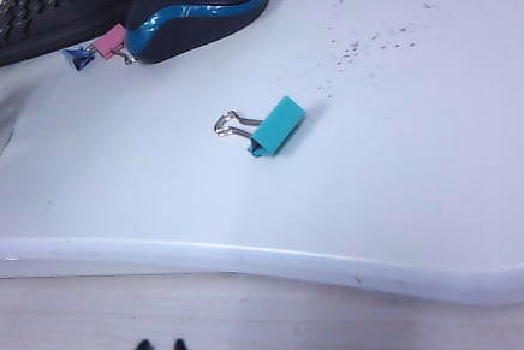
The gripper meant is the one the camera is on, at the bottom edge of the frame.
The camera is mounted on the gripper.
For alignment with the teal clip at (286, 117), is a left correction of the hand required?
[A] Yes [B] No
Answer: [B] No
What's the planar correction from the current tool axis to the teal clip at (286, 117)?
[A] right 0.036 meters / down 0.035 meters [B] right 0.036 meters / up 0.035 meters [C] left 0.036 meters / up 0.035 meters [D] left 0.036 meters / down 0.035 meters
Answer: [A] right 0.036 meters / down 0.035 meters
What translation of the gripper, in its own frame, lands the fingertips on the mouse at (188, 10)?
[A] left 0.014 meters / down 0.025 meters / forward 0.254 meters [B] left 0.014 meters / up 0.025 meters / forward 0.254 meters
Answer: [A] left 0.014 meters / down 0.025 meters / forward 0.254 meters
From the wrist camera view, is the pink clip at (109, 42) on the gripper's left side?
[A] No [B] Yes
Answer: [B] Yes
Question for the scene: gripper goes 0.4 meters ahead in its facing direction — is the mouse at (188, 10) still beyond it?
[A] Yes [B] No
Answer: [B] No
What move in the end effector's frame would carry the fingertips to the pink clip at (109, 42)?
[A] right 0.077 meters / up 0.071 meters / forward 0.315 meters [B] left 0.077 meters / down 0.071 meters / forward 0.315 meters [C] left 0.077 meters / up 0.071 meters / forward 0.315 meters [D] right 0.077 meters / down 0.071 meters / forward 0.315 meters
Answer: [B] left 0.077 meters / down 0.071 meters / forward 0.315 meters
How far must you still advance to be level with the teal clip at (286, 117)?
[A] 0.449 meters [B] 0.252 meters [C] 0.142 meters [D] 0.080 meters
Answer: [C] 0.142 meters
